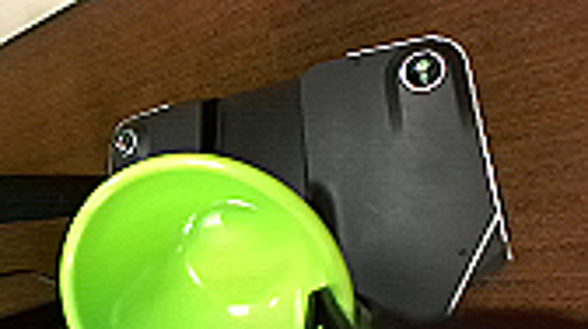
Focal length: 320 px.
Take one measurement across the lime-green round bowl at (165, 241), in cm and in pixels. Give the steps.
True size ≈ 11.7 cm
Edges: (68, 241), (330, 241)
Apparent size = 330 - 68 = 262 px
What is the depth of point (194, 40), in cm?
75.2
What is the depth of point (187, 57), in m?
0.746
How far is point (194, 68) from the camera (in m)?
0.727
